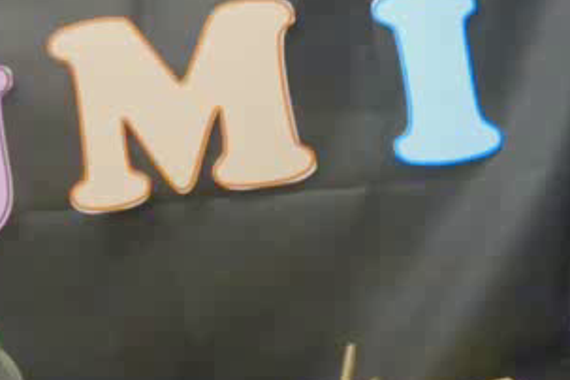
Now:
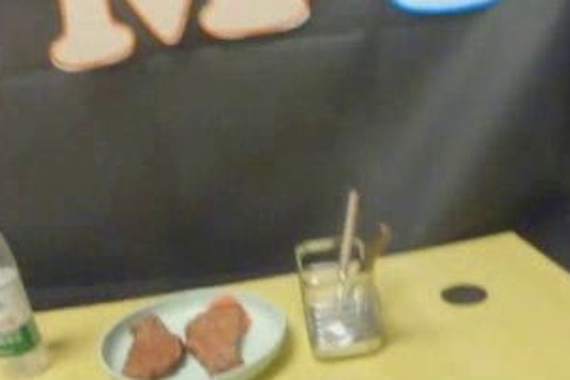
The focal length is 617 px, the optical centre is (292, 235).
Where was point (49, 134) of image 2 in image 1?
[67, 272]
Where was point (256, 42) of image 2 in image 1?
[265, 194]
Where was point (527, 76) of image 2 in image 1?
[523, 224]
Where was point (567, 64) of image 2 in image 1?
[561, 211]
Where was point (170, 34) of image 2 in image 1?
[184, 184]
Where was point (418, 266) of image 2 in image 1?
out of view
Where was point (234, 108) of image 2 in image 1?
[242, 254]
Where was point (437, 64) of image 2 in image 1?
[437, 217]
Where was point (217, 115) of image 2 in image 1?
[226, 261]
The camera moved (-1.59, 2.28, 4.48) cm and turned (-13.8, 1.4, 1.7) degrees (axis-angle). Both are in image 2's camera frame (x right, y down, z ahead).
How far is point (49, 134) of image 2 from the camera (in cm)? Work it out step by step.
In image 1: (67, 272)
Lens distortion: too large to triangulate
Depth: about 86.3 cm
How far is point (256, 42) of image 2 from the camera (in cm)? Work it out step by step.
In image 1: (265, 194)
Lens distortion: too large to triangulate
Depth: about 83.5 cm
